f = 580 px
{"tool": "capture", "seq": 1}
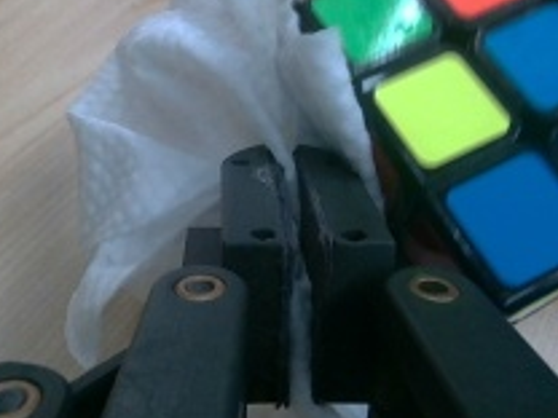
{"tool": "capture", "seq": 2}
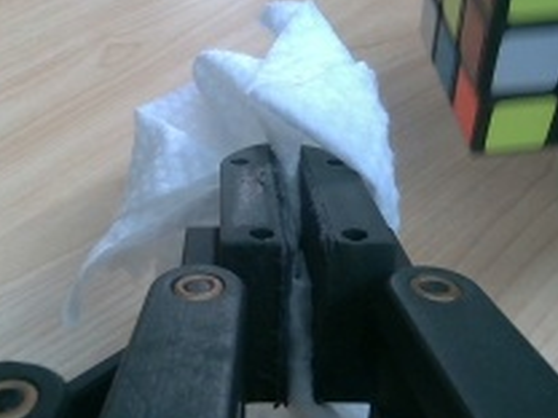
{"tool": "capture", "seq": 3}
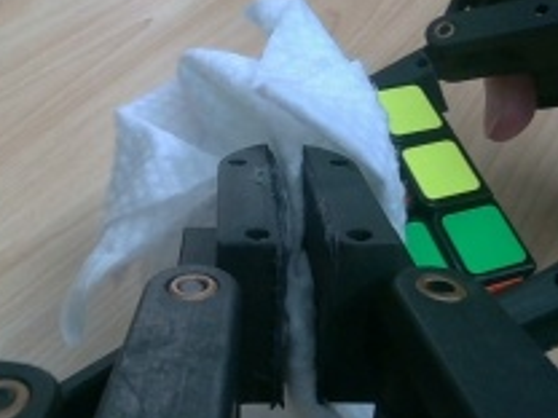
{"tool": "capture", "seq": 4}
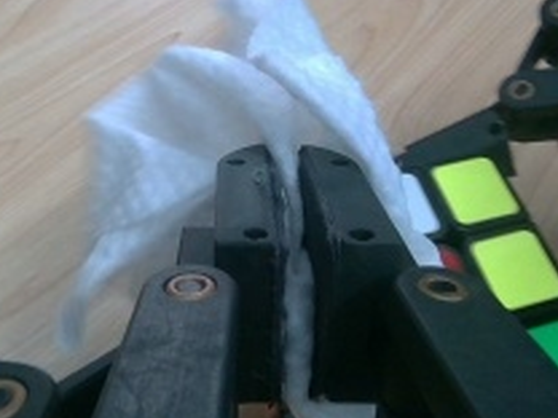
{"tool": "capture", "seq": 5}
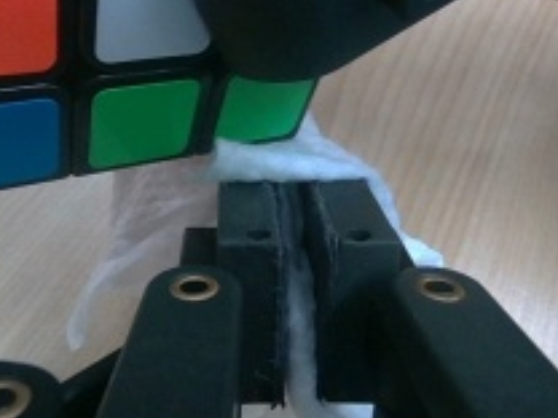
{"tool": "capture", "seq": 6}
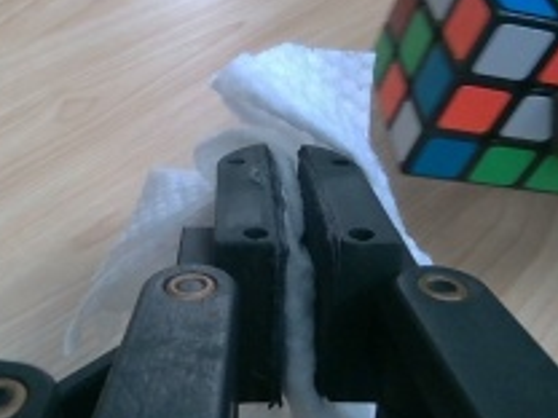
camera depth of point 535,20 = 5.4 inches.
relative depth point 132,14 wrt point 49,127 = 2.0 inches.
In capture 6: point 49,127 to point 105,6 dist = 3.4 inches.
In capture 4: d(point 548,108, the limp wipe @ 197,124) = 3.1 inches.
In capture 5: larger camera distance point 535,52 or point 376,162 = Point 535,52.
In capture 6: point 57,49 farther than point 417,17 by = 3.4 inches.
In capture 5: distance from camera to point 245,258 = 3.5 inches.
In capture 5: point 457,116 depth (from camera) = 9.0 inches.
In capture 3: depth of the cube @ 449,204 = 5.2 inches.
